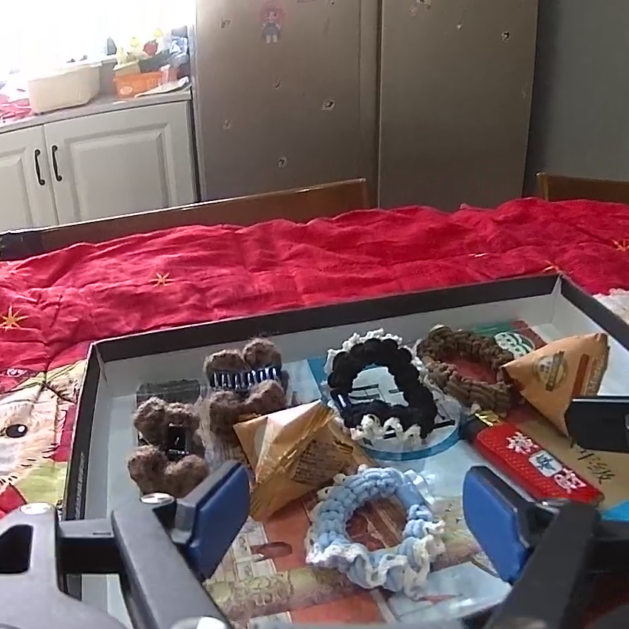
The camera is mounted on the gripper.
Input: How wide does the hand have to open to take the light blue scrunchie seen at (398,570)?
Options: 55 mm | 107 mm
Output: 55 mm
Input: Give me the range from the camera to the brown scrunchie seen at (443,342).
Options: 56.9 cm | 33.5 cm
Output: 33.5 cm
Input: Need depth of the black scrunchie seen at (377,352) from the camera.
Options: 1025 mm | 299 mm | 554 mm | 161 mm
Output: 299 mm
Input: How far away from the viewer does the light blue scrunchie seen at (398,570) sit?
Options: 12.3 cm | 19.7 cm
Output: 19.7 cm
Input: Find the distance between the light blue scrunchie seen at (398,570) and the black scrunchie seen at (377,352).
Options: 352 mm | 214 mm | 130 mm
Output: 130 mm
